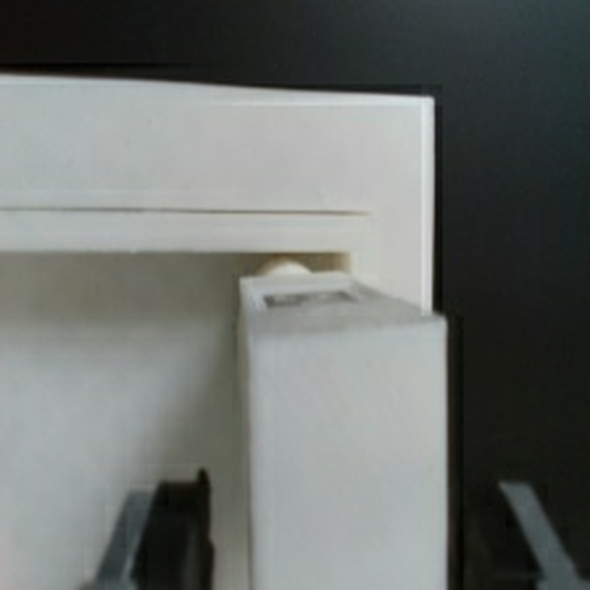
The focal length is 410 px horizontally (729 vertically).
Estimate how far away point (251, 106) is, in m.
0.120
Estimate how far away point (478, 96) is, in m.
0.161
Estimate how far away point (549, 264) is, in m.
0.170
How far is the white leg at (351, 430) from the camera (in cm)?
6.2
